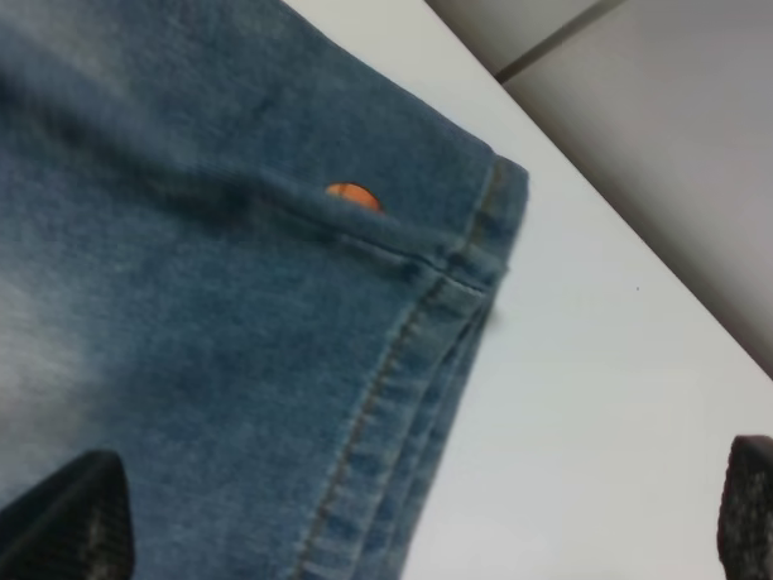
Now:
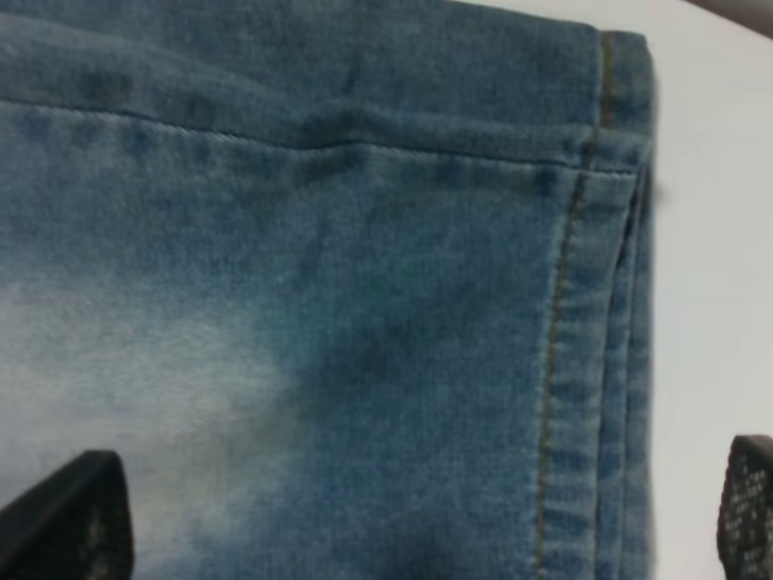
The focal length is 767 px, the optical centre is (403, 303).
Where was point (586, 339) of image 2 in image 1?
[395, 419]
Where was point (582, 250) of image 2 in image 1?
[418, 339]
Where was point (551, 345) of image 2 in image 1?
[362, 415]
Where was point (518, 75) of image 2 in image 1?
[415, 161]
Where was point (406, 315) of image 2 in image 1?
[237, 346]
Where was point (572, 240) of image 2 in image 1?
[413, 327]
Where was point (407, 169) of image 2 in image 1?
[286, 208]
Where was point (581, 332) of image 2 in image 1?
[392, 412]
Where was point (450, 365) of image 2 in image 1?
[262, 407]
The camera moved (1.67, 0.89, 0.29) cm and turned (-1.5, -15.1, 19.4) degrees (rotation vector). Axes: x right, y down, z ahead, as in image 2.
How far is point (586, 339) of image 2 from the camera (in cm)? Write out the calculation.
Match in image 1: (395, 419)
Lens distortion: small
Without the rotation = (395, 419) rotated by (1.5, 15.1, -19.4) degrees = (635, 364)
Shift in x = 635 - 586 = 49 px
Pixels from centre = 635 - 403 = 232 px
Depth = (focal length · move right - pixels from centre · move ahead) / shift = (767 · 1.67 - 232 · 0.29) / 49 = (1280.89 - 67.28) / 49 = 1213.61 / 49 = 24.8 cm
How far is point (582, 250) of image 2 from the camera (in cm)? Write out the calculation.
Match in image 1: (418, 339)
Lens distortion: small
Without the rotation = (418, 339) rotated by (1.5, 15.1, -19.4) degrees = (630, 278)
Shift in x = 630 - 582 = 48 px
Pixels from centre = 630 - 403 = 227 px
Depth = (focal length · move right - pixels from centre · move ahead) / shift = (767 · 1.67 - 227 · 0.29) / 48 = (1280.89 - 65.83) / 48 = 1215.06 / 48 = 25.3 cm
